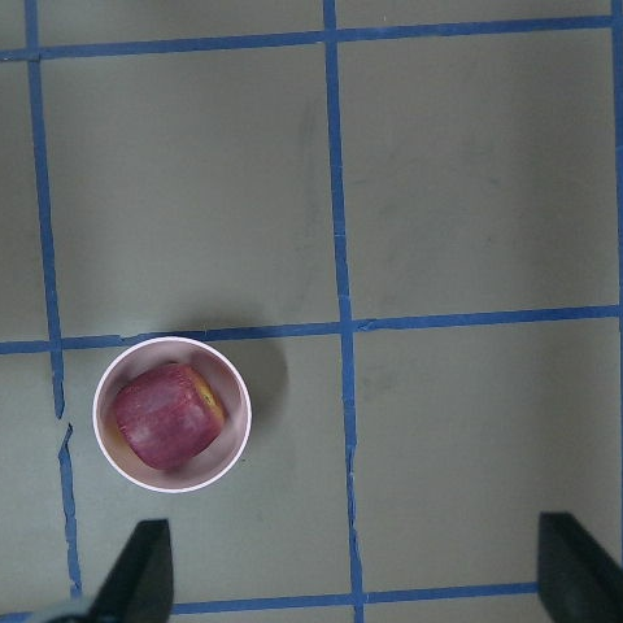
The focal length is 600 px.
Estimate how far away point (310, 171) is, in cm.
49.6
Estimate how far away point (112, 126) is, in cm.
49.1
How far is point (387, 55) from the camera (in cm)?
49.0
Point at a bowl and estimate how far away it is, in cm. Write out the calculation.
Position in the image: (207, 467)
Endpoints: (92, 414), (251, 414)
Size in the image = 251 - 92 = 159 px
Physical size ≈ 11.8 cm
Distance from the camera = focal length × physical size / size in the image = 600 × 11.8 / 159 = 44.5 cm
